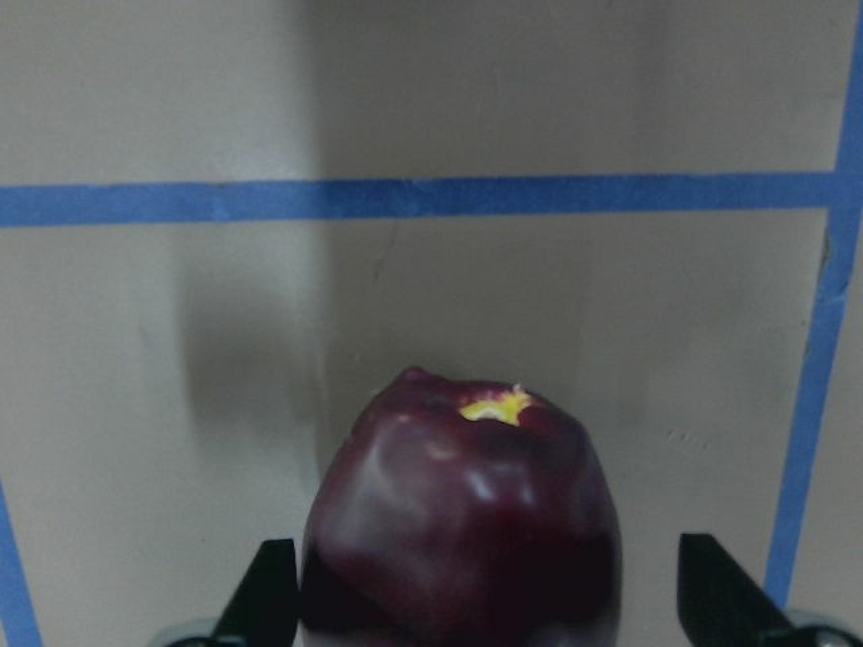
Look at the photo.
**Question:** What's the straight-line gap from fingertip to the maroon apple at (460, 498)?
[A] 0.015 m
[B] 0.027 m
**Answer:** B

